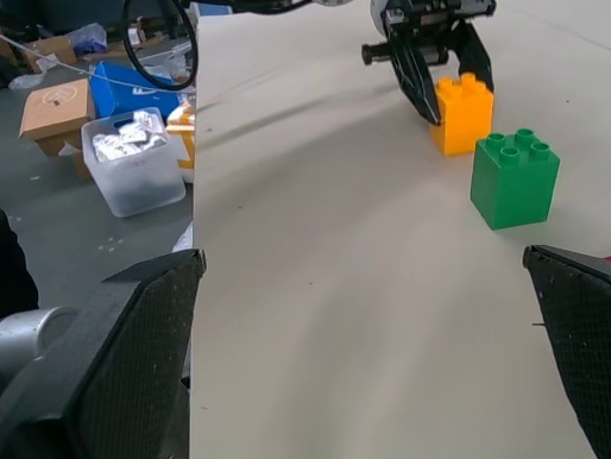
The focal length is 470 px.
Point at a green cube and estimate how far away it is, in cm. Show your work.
Location: (516, 165)
Edges: (515, 134), (515, 225)
Apparent size = 225 - 134 = 91 px
Physical size ≈ 4.7 cm
Distance = focal length * physical size / apparent size = 470 * 4.7 / 91 = 24.3 cm
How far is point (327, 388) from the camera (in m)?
0.178
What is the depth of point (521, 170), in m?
0.227
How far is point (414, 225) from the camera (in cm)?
25.3
